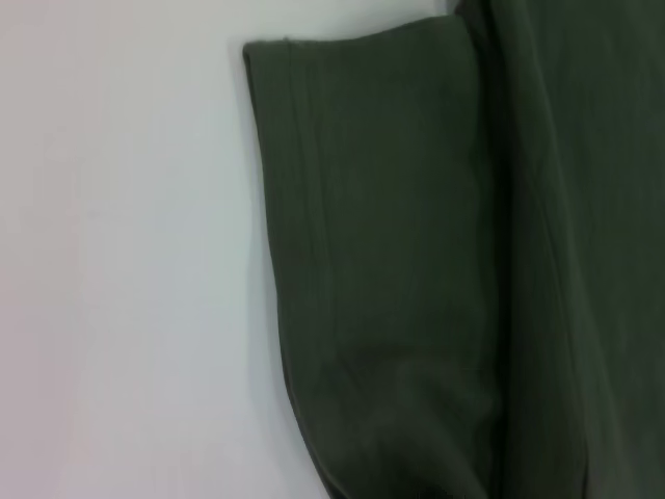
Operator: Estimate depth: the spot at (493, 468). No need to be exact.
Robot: about 21 centimeters
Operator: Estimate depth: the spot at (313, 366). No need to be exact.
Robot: about 19 centimeters
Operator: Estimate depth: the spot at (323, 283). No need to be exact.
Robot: about 19 centimeters
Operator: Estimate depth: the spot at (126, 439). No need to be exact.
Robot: about 17 centimeters
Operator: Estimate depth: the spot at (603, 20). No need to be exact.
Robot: about 26 centimeters
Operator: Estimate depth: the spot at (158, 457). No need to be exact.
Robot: about 17 centimeters
